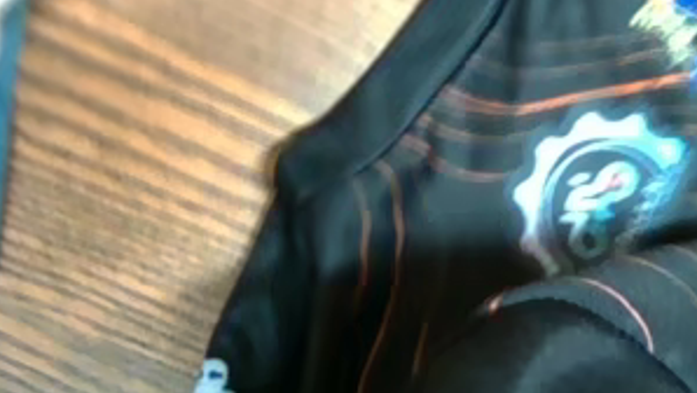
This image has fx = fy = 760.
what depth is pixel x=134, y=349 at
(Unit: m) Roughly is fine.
~0.19 m
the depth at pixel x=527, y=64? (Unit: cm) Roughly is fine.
~19 cm
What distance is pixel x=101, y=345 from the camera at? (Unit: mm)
~186 mm
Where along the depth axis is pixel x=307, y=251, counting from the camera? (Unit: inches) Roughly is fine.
~7 in
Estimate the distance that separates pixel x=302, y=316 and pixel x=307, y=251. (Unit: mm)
~16 mm
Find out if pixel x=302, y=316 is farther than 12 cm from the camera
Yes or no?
yes
